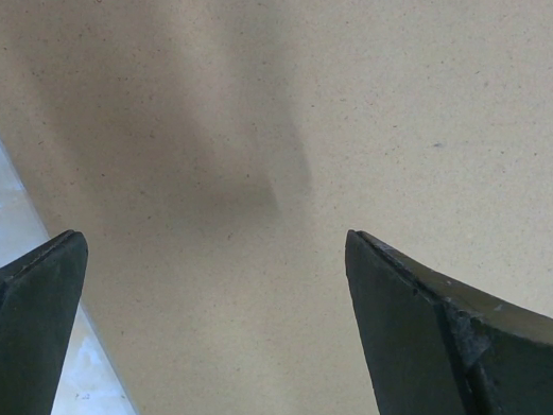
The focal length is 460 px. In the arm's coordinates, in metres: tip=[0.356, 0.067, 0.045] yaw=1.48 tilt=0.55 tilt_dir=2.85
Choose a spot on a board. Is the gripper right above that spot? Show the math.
Board: pixel (394, 55)
Spot straight below the gripper: (205, 211)
Offset right in the image ≈ 0.068 m
Offset up in the image ≈ 0.057 m
Image right, in the arm's axes = (cos(yaw), sin(yaw)) = (cos(1.48), sin(1.48)) = (0.091, 0.996)
Image up, in the arm's axes = (-sin(yaw), cos(yaw)) = (-0.996, 0.091)
Move = offset right * image right + offset up * image up = 0.068 * (0.091, 0.996) + 0.057 * (-0.996, 0.091) = (-0.051, 0.073) m
New position = tip + move = (0.356, 0.067) + (-0.051, 0.073) = (0.305, 0.140) m
Length of the move = sqrt((-0.051)^2 + 0.073^2) = 0.089 m
Lined up (within 0.02 m)? 0.089 >= 0.02, so no
